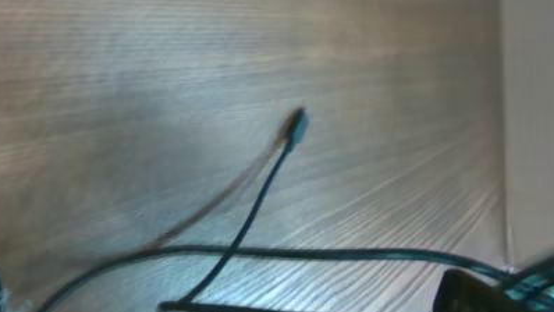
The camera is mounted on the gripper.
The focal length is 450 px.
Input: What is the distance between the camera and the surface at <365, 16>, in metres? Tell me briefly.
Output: Along the camera's viewing axis, the surface at <365, 16> is 0.403 metres out.
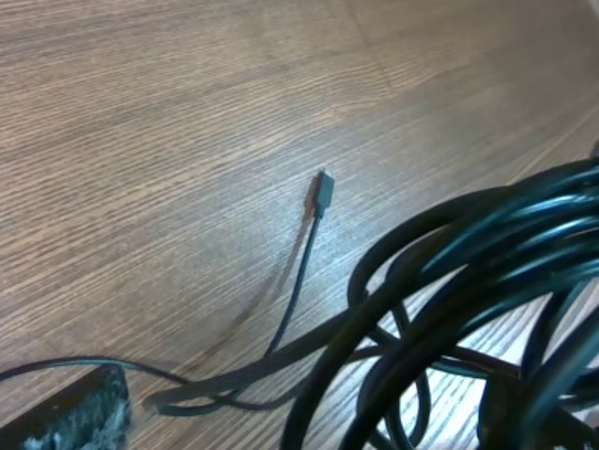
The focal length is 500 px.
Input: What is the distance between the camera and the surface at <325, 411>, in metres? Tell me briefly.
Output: Along the camera's viewing axis, the surface at <325, 411> is 0.297 metres out.
